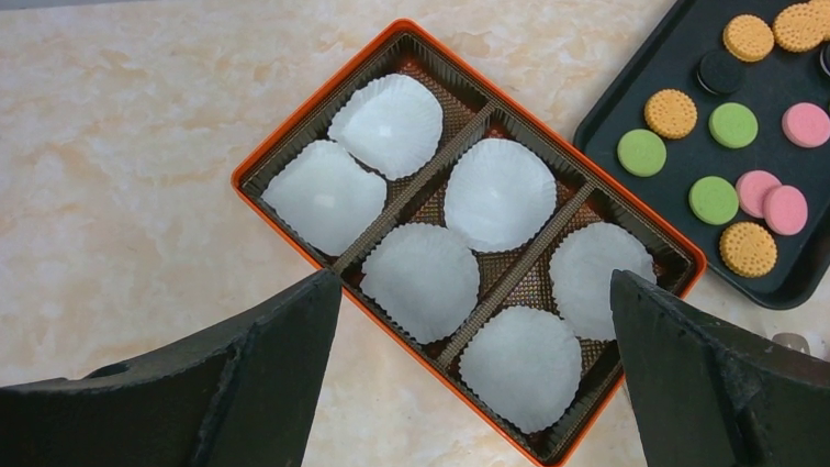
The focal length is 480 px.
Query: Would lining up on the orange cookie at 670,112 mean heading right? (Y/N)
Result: Y
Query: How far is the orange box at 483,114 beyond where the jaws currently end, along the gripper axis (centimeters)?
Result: That'd be 23.8 cm.
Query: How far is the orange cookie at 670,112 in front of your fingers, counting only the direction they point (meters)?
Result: About 0.280 m along the axis.
